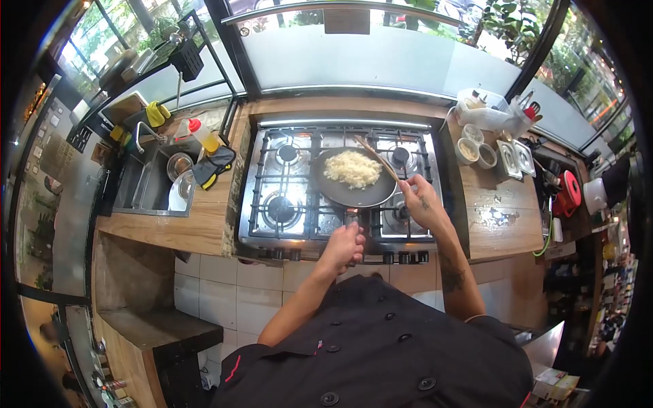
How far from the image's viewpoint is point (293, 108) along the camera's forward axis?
2.762ft

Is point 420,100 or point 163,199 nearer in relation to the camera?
point 420,100

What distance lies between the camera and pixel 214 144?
2.648 feet

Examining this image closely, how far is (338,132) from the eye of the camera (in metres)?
0.842

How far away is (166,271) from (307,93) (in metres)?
2.084

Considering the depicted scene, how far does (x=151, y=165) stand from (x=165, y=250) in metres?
1.128

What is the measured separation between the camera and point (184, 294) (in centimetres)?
149.6

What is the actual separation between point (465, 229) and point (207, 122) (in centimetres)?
122.5

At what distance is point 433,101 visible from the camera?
2.490ft

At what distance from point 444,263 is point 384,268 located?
1128 millimetres

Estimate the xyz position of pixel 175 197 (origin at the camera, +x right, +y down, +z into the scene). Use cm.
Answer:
(-77.4, -4.9, 89.1)

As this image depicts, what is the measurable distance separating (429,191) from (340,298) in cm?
31.5

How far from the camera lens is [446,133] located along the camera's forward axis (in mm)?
797

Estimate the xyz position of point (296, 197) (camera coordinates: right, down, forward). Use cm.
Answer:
(-10.8, -3.7, 80.1)

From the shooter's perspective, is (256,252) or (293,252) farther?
(256,252)

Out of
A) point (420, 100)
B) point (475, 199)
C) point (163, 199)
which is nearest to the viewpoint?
point (475, 199)

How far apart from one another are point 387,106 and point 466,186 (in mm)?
472

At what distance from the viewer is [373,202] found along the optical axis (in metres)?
0.673

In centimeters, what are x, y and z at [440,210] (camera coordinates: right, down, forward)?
(24.1, 0.7, 38.9)

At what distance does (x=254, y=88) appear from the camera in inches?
30.91

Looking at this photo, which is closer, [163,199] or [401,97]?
[401,97]

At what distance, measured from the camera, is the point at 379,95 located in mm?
788

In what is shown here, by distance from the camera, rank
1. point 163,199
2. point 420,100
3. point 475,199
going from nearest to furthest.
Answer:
point 475,199, point 420,100, point 163,199
